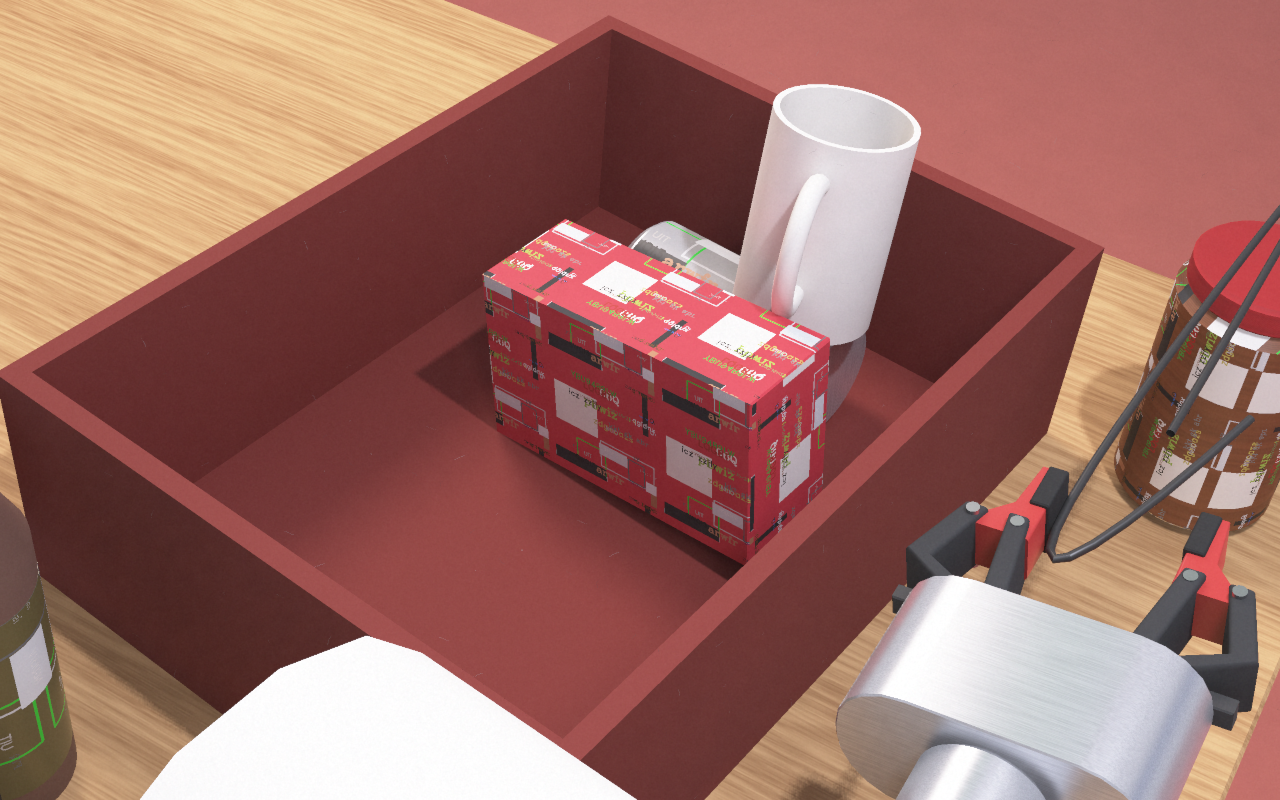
Need depth of the box near (658, 387) from the camera. Tell me briefly. Maybe 79.8 cm.
Which has the larger distance to the camera, pixel (144, 157) or the mug near (826, 207)? Answer in a sentence. That's pixel (144, 157).
Which of pixel (535, 166) and pixel (1005, 131) is at the front, depth-wise? Answer in a sentence. The closer one is pixel (535, 166).
How much distance separates the camera from pixel (735, 430)? Answer in a sentence. It's roughly 77.8 cm from the lens.
Measure pixel (1005, 131) to the mug near (826, 207), straight line. Tell me briefly. Straight line: 157.3 cm.
Find the distance between pixel (199, 461) and the camera. Tell me briefly. About 85.4 cm.
how far away is the box near (658, 387) from pixel (735, 430)
Tell me briefly. About 4.3 cm, straight-line.
In this picture, how far from the camera is pixel (329, 123)? Answer in a sentence. The depth is 109.6 cm.
